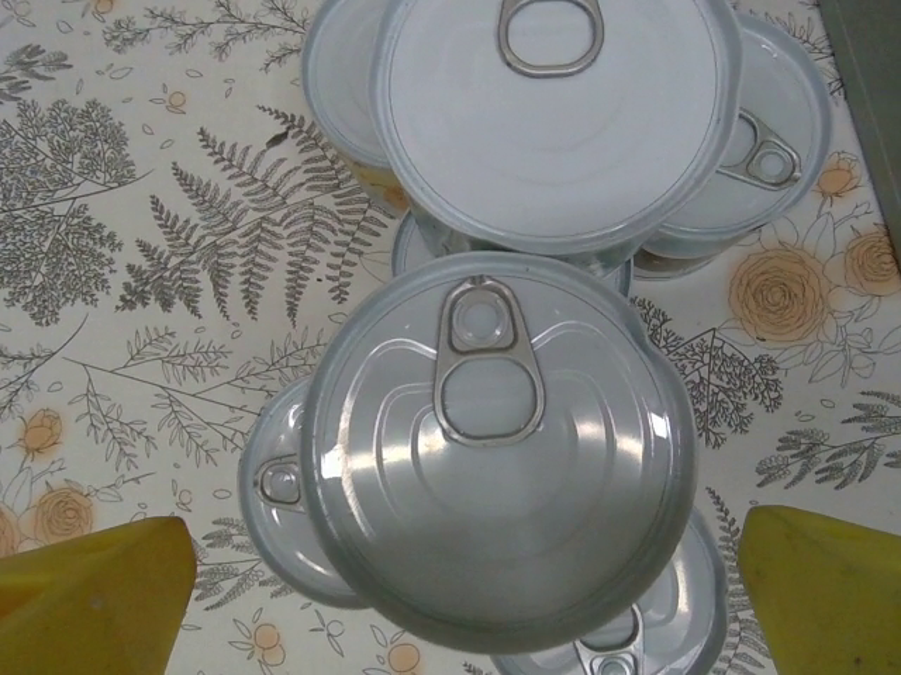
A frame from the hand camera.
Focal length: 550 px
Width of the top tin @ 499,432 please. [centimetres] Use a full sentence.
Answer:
The estimated width of the top tin @ 499,432 is 7.2 centimetres.
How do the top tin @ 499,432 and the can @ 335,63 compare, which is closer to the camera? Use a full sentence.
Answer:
Between the top tin @ 499,432 and the can @ 335,63, the lens is nearest to the top tin.
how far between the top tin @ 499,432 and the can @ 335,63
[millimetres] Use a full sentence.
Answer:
The distance from the top tin @ 499,432 to the can @ 335,63 is 142 millimetres.
